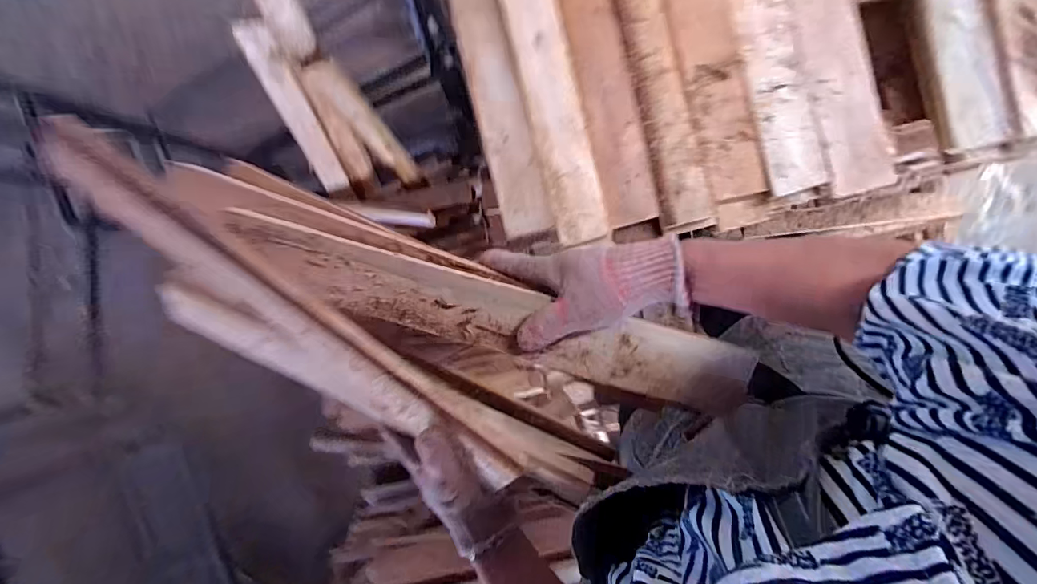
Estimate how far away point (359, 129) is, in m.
0.954
